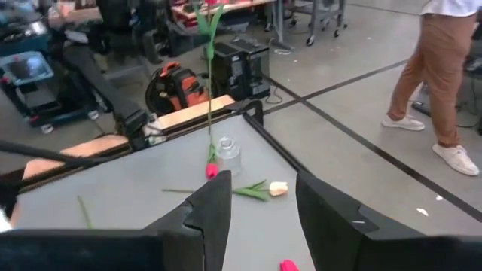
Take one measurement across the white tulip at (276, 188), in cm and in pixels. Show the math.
True size ≈ 4.5 cm
Opposite edges: (269, 188), (288, 188)
Apparent size = 288 - 269 = 19 px
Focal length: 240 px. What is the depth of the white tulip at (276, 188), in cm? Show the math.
Distance from the camera = focal length × true size / apparent size = 240 × 4.5 / 19 = 56.8 cm
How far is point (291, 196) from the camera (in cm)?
60.2
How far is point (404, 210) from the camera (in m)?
1.480
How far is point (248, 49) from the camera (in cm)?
238.9
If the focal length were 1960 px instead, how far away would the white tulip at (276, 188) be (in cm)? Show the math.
Distance from the camera = focal length × true size / apparent size = 1960 × 4.5 / 19 = 464.2 cm
